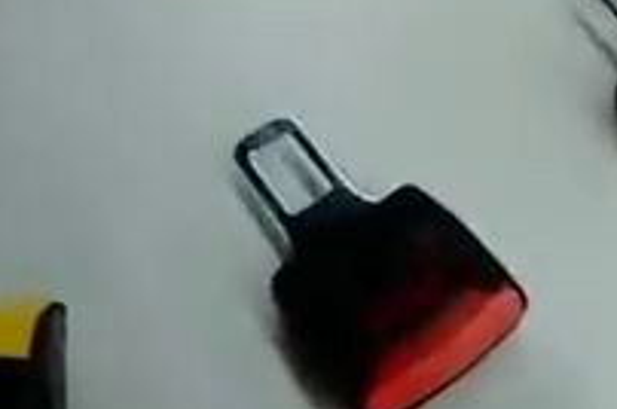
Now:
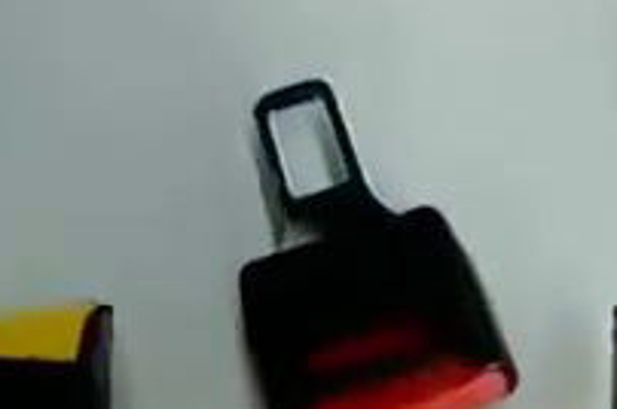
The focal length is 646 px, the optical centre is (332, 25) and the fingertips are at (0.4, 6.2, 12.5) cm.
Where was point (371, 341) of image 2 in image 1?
[404, 297]
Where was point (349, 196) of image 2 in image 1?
[336, 201]
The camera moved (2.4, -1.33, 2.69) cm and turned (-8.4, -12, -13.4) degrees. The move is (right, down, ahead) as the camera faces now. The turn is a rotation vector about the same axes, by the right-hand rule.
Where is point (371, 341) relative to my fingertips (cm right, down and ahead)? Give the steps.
Match in image 1: (404, 297)
Lens distortion: large, but it mostly cancels out here
Without the rotation = (404, 297) rotated by (8.4, 12, 13.4) degrees = (483, 224)
Shift in y = 224 - 341 = -117 px
Pixels from centre = 224 - 25 = 199 px
Depth = (focal length * move down - pixels from centre * move ahead) / shift = (646 * (-1.33) - 199 * 2.69) / (-117) = (-859.18 - 535.31) / (-117) = -1394.49 / (-117) = 11.9 cm
Right of the camera ≈ 0.8 cm
Down from the camera ≈ 6.4 cm
From the fingertips = (right, down, depth) - fingertips = (0.8, 6.4, 11.9) - (0.4, 6.2, 12.5) = (0.4, 0.2, -0.6) cm
Would the fingertips close on that exact spot? yes
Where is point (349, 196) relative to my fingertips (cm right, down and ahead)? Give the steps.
Match in image 1: (336, 201)
Lens distortion: small
Without the rotation = (336, 201) rotated by (8.4, 12, 13.4) degrees = (440, 117)
Shift in x = 440 - 349 = 91 px
Pixels from centre = 440 - 332 = 108 px
Depth = (focal length * move right - pixels from centre * move ahead) / shift = (646 * 2.4 - 108 * 2.69) / 91 = (1550.4 - 290.52) / 91 = 1259.88 / 91 = 13.8 cm
Right of the camera ≈ 0.4 cm
Down from the camera ≈ 3.8 cm
From the fingertips = (right, down, depth) - fingertips = (0.4, 3.8, 13.8) - (0.4, 6.2, 12.5) = (0.0, -2.4, 1.3) cm
Would the fingertips close on that exact spot? no
